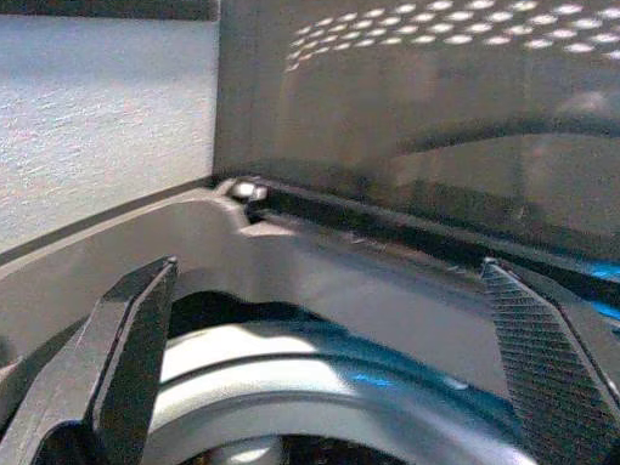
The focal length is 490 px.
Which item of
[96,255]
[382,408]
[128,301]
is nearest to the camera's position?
[128,301]

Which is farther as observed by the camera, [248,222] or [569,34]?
[248,222]

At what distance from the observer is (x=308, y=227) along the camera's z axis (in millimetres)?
380

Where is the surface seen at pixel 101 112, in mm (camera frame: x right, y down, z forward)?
(-225, -130, 511)

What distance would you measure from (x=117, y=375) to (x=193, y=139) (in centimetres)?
55.5

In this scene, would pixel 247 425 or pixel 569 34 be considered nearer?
pixel 569 34

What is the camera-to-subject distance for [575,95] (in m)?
0.263

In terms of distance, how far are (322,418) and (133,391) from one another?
1.299 feet

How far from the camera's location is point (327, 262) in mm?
374

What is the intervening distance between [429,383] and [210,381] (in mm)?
180

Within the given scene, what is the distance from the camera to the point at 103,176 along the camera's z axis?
21.04 inches

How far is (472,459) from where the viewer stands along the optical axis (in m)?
0.380

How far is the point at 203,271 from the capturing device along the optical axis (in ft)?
1.352

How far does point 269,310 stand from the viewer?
450 millimetres

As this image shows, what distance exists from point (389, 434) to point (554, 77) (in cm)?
30.5

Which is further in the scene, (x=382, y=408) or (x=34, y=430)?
(x=382, y=408)

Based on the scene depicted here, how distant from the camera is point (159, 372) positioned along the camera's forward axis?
96 mm

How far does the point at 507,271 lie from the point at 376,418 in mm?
353

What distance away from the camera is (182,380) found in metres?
0.411

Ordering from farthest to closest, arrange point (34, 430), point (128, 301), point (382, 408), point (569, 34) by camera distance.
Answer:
point (382, 408), point (569, 34), point (128, 301), point (34, 430)

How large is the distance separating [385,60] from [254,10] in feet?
0.410

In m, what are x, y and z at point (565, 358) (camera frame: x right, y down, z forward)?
(0.041, 0.020, 0.083)

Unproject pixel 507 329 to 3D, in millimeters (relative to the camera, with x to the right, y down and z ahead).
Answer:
(41, 20, 106)
